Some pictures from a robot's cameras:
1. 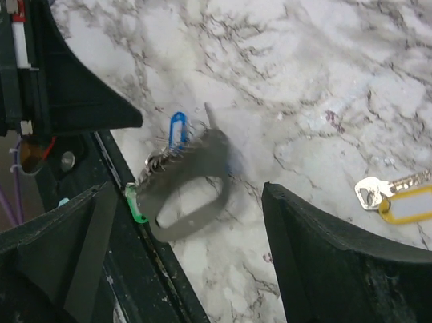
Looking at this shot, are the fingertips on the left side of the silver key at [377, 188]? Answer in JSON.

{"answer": true}

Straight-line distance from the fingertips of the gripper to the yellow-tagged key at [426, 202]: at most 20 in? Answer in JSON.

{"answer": true}

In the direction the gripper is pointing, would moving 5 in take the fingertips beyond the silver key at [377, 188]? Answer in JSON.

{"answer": true}

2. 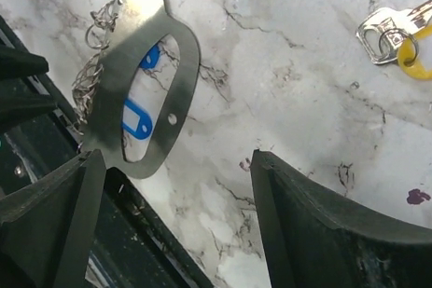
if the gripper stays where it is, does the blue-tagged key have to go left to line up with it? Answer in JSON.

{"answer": false}

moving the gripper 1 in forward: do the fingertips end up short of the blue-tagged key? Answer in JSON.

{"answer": true}

